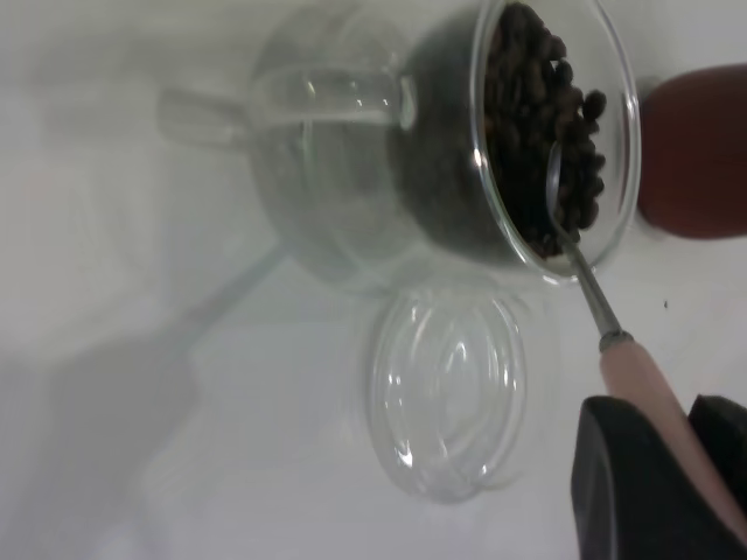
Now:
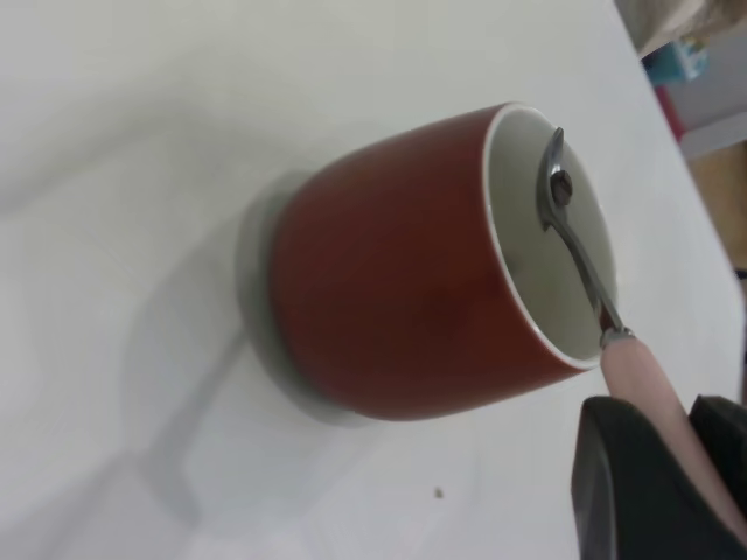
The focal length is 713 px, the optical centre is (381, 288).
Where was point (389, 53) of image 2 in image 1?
[716, 43]
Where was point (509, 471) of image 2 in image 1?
[699, 334]
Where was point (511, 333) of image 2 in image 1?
out of view
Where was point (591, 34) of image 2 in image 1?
out of view
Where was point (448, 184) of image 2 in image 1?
out of view
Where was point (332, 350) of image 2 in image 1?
[669, 167]
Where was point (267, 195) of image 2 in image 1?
[643, 84]
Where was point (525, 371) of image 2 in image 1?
out of view
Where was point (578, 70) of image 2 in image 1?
out of view
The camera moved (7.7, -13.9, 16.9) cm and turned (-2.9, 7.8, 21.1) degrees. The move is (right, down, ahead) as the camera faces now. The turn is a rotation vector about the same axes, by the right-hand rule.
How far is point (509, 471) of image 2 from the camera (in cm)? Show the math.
Match in image 1: (699, 334)
Lens distortion: small
Without the rotation = (699, 334) rotated by (2.9, -7.8, -21.1) degrees = (580, 202)
Shift in y = 202 − 471 = -269 px
Pixels from centre = 202 − 288 = -86 px
Depth = (focal length × move down − pixels from centre × move ahead) ÷ shift = (713 × (-13.9) − (-86) × 16.9) ÷ (-269) = (-9910.7 − (-1453.4)) ÷ (-269) = -8457.3 ÷ (-269) = 31.4 cm
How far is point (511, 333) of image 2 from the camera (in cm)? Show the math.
Match in image 1: out of view, so can't triangulate
Depth by eye ≈ 18.5 cm
